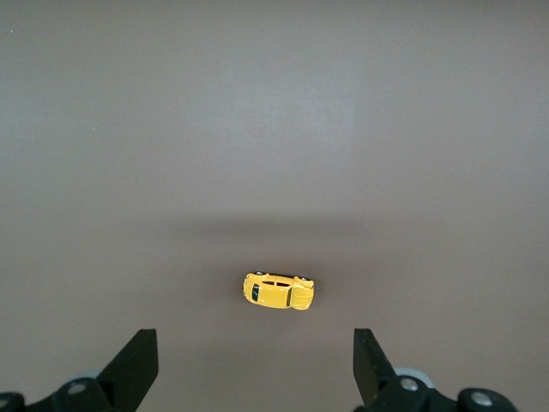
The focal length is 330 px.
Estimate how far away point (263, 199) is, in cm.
49.9
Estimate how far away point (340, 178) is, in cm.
49.3
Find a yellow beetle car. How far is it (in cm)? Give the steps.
Pixel: (275, 291)
Opposite edges: (243, 286), (313, 295)
Size in the image = sqrt((313 - 243)**2 + (295 - 286)**2) = 71 px
True size ~ 10.7 cm
Distance from the camera = focal length * true size / size in the image = 330 * 10.7 / 71 = 49.7 cm
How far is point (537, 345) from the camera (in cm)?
52.2
